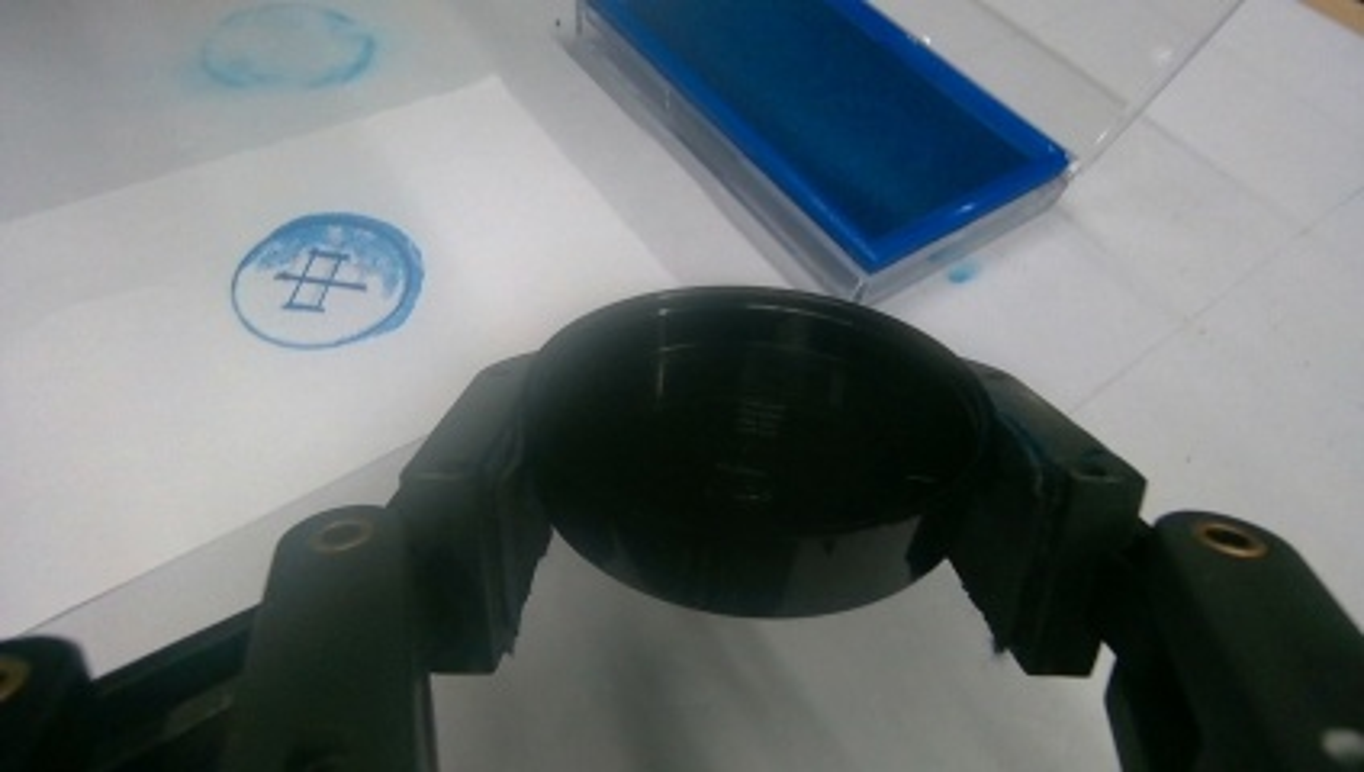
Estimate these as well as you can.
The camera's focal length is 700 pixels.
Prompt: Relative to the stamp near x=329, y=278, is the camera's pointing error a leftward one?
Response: No

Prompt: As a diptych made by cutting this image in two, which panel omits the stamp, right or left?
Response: Right

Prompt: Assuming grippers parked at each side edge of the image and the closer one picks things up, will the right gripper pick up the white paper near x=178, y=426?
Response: No

